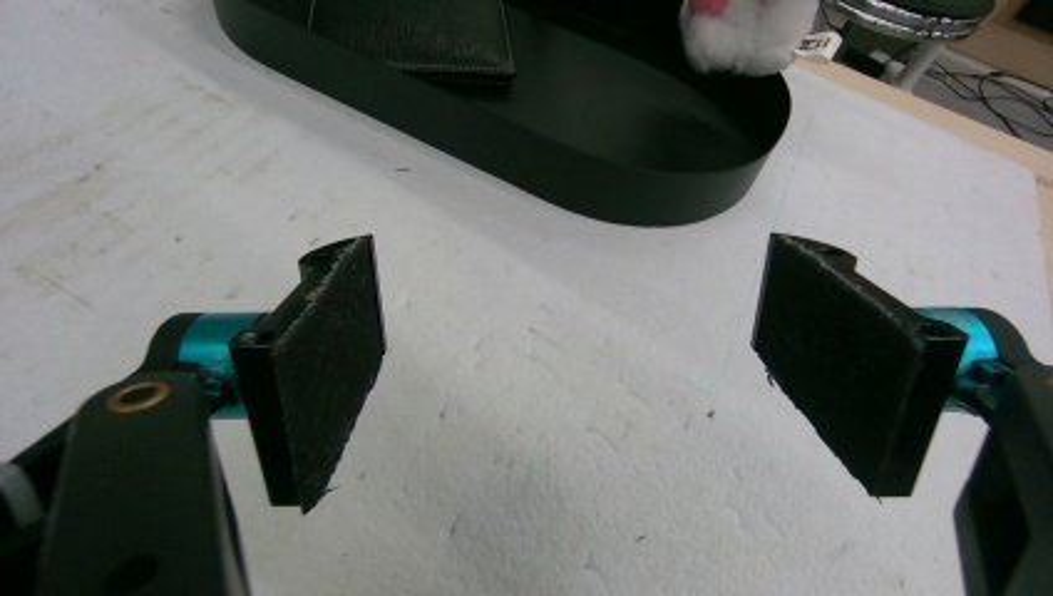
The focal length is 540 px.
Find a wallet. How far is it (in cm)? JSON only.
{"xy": [435, 38], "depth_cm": 25.4}
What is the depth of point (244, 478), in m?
0.14
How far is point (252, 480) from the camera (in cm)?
14.3
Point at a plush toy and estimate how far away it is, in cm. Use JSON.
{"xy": [743, 33], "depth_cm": 24.6}
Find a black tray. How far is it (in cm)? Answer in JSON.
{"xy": [637, 140], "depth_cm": 25.7}
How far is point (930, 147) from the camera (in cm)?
30.3
